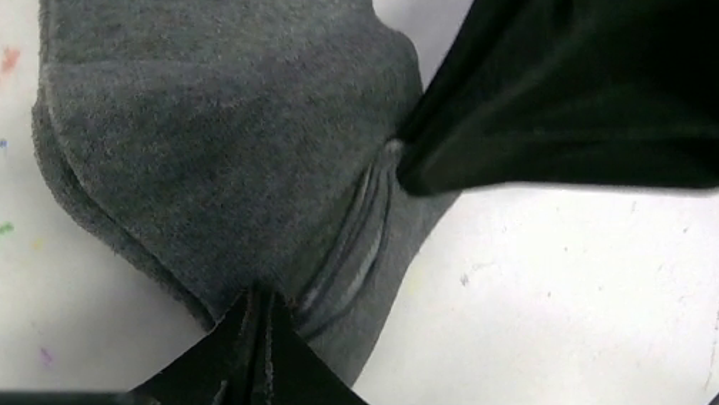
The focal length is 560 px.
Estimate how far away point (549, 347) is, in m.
0.215
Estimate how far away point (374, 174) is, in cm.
16.5
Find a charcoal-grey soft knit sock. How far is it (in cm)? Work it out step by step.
Pixel: (226, 93)
Opposite edges: (34, 137), (391, 135)
Size in pixels = sqrt((391 - 34)^2 + (137 - 135)^2) = 357 px
True size ≈ 9.7 cm
Depth = focal length * true size / size in pixels = 560 * 9.7 / 357 = 15.2 cm
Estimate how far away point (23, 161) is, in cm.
12.6
